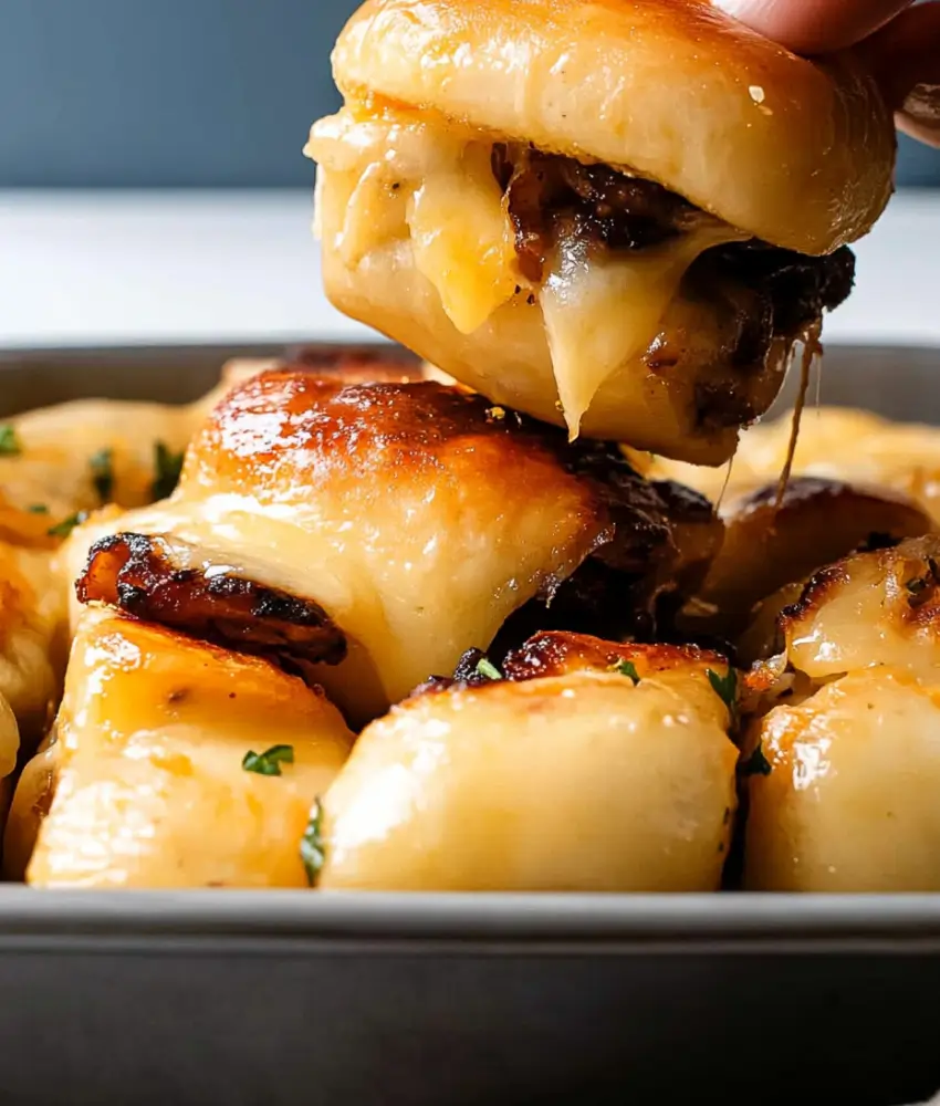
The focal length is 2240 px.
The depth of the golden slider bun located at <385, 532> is 10 inches.
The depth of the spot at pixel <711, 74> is 9 inches.
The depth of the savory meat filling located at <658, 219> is 9 inches.
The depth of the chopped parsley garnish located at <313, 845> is 9 inches.
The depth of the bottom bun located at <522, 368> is 10 inches.
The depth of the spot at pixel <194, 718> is 9 inches.
